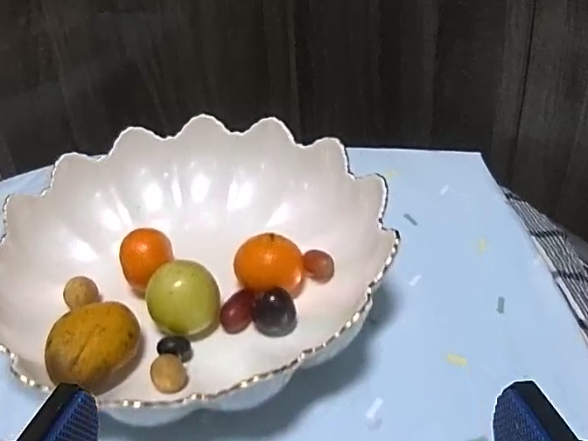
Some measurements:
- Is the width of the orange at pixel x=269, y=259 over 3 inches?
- no
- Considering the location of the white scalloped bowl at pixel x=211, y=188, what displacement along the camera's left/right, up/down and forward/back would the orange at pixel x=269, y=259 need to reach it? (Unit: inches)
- left: 2.1 inches, up: 2.1 inches and forward: 3.7 inches
